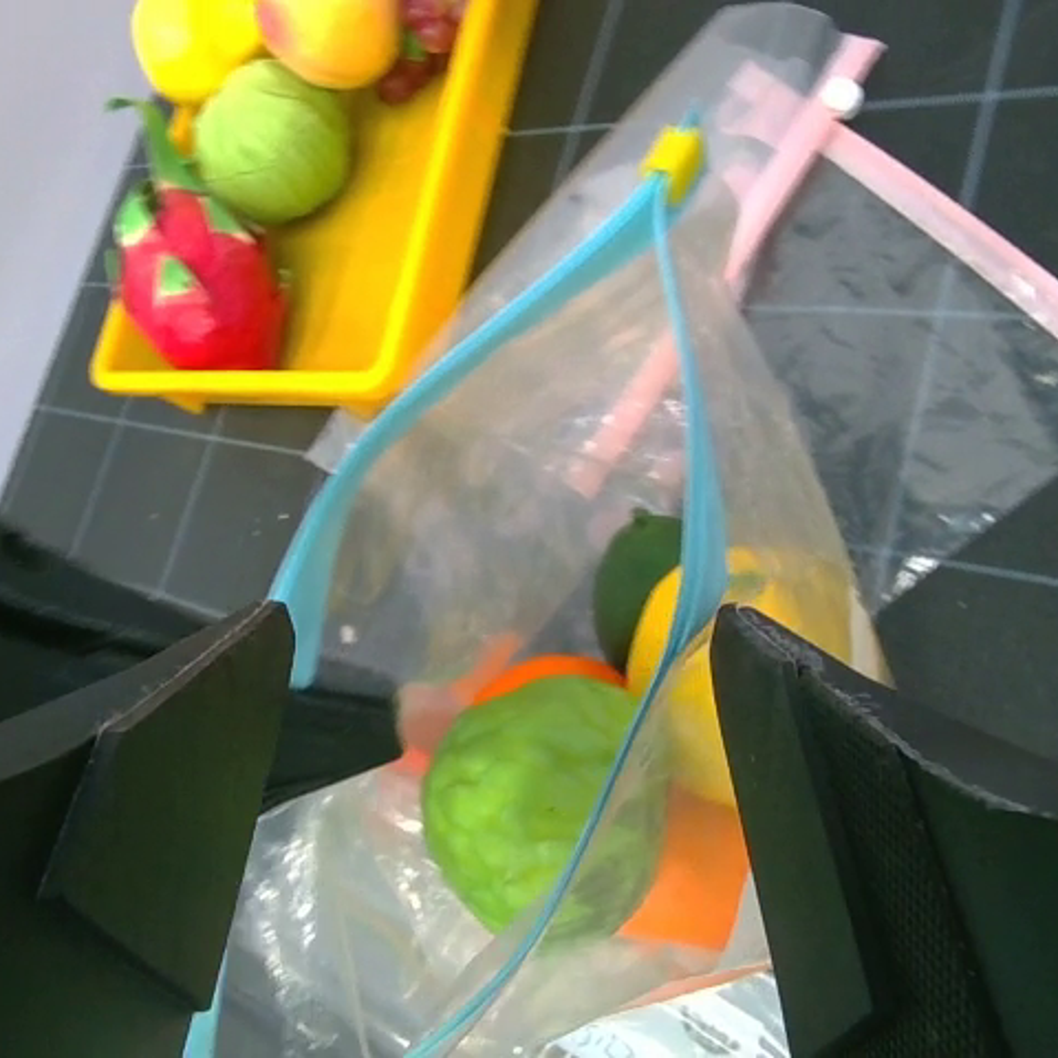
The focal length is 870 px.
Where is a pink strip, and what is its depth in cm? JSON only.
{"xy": [937, 214], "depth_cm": 37.6}
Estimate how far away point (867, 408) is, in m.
0.370
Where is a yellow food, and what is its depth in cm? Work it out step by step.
Position in the image: (188, 42)
Opposite edges: (137, 52), (256, 52)
Size in the image = 256 − 137 = 119 px
True size ≈ 7.3 cm
Depth = focal length × true size ÷ size in the image = 870 × 7.3 ÷ 119 = 53.4 cm
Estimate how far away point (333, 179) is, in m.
0.542
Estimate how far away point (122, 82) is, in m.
0.736
